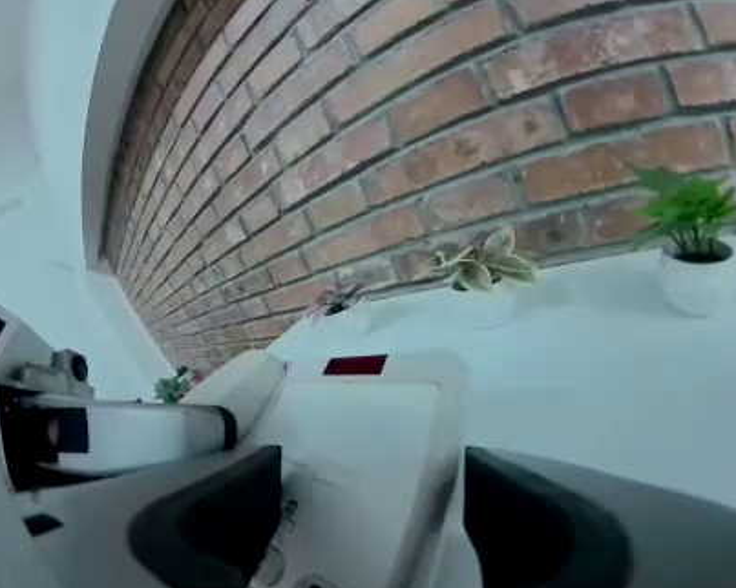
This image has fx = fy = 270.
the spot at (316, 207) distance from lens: 41 centimeters
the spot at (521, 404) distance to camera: 15 centimeters
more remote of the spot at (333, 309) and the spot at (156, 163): The spot at (156, 163)
